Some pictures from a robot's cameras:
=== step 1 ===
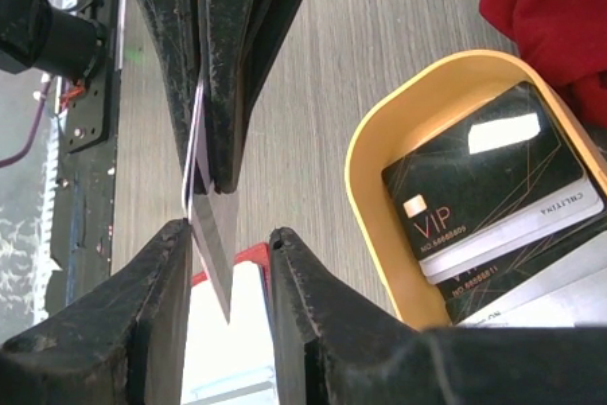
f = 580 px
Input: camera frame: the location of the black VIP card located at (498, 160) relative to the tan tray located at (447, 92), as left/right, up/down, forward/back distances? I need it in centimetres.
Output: 1.9 cm to the right, 3.4 cm down and 1.4 cm back
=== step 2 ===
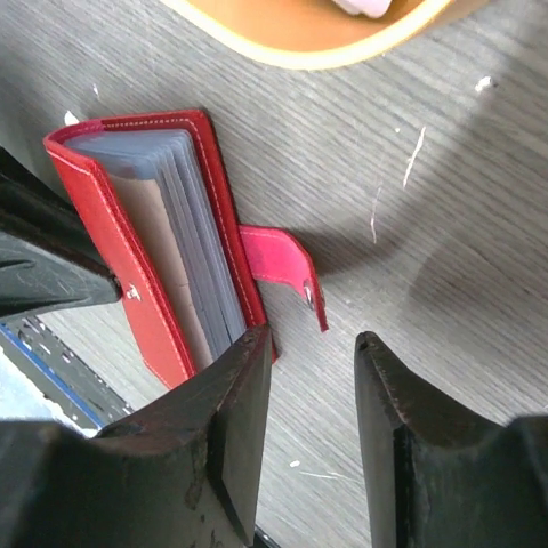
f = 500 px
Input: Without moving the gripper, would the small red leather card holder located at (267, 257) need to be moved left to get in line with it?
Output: No
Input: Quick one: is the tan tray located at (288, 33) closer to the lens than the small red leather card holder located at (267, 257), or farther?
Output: Closer
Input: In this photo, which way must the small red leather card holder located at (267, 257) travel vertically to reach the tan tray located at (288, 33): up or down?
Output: Up
